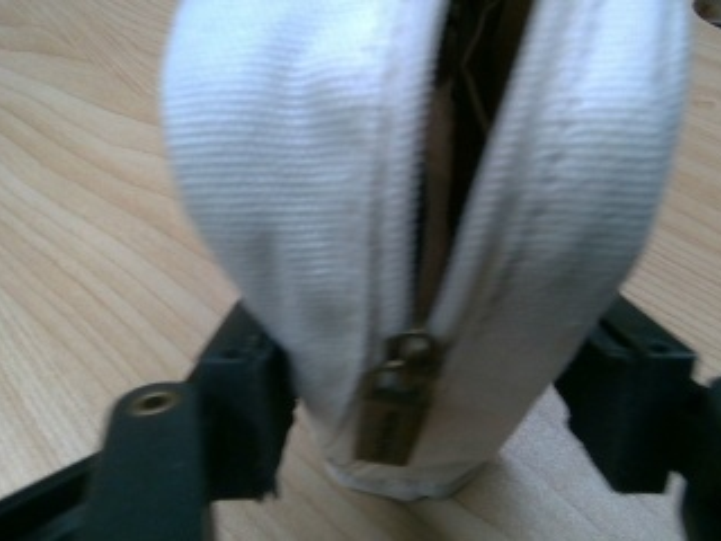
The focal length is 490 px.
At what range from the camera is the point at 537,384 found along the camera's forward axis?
2.59 inches

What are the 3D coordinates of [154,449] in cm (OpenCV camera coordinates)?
(-2.3, 2.0, 5.6)

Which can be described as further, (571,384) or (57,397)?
(57,397)

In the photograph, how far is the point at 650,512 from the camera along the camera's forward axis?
111mm

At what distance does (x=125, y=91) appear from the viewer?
0.726 feet

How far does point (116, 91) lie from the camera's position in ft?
0.727

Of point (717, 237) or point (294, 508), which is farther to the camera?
point (717, 237)

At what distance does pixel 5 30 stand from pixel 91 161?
0.425ft

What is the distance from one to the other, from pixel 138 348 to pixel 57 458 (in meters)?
0.033

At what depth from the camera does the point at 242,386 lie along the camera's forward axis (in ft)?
0.219

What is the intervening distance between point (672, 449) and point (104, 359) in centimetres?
13.8

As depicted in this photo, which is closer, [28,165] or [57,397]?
[57,397]

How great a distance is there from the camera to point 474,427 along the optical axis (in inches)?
2.94

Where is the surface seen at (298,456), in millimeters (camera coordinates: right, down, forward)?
(-15, 46, 122)

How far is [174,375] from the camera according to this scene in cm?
13.7

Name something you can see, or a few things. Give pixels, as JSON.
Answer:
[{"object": "white pencil case", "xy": [424, 226]}]

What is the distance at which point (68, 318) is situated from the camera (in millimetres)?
150
